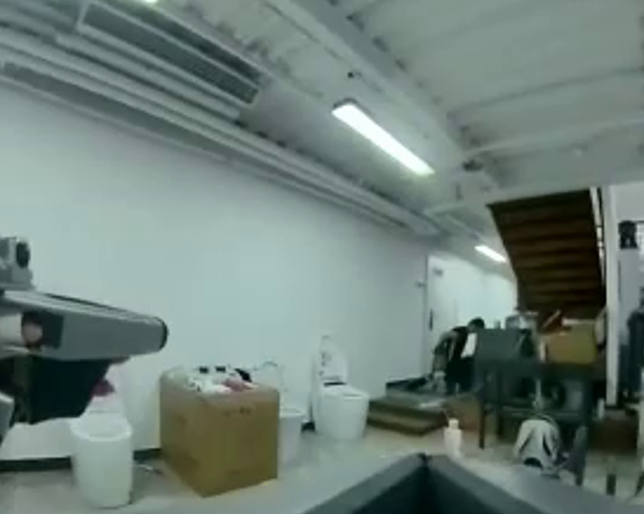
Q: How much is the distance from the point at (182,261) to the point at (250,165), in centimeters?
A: approx. 112.0 cm
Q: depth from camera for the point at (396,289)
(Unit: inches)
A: approx. 195.1 in
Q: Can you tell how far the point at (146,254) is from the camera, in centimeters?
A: approx. 293.1 cm
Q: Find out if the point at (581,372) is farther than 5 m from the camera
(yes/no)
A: no
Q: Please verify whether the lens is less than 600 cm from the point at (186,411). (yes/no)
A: yes
